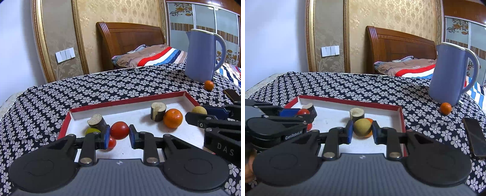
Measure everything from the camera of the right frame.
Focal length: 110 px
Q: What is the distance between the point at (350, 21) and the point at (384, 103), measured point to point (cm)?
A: Just about 100.3 centimetres.
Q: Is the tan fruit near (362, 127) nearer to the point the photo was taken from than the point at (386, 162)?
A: no
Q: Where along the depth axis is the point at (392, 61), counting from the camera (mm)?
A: 1264 millimetres, roughly.
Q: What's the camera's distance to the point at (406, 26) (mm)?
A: It's about 1375 millimetres away.
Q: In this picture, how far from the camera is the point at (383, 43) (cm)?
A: Approximately 117.2 centimetres.
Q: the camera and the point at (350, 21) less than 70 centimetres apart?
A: no
